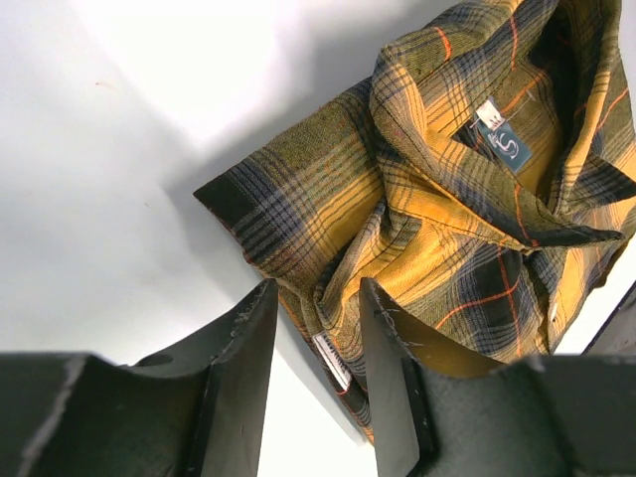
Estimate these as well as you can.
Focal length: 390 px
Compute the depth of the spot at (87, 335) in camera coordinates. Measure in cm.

14.4

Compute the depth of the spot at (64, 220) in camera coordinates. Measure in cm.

13.0

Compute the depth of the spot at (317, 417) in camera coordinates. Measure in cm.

22.1

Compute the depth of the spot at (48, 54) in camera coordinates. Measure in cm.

11.6

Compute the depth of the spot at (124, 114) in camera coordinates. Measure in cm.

13.1

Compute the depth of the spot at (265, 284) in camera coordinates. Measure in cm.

13.4

